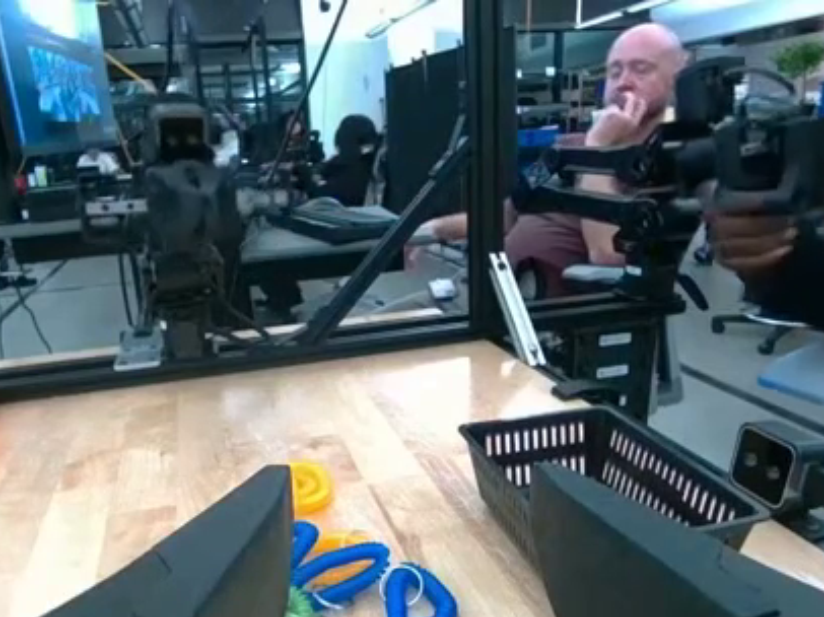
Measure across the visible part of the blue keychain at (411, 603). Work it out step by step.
Real span ≈ 3.5 cm
Opposite edges: (387, 608), (450, 596)
Apparent span = √((450 - 387)² + (608 - 596)²) = 64 px
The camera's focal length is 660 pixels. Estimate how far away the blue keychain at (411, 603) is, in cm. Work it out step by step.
Distance = focal length × real span / apparent span = 660 × 3.5 / 64 = 36.1 cm
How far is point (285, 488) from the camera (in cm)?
9.7
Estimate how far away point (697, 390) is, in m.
2.76
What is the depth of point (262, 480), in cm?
9.9
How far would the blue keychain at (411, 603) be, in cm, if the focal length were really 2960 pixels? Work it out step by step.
Distance = focal length × real span / apparent span = 2960 × 3.5 / 64 = 161.9 cm
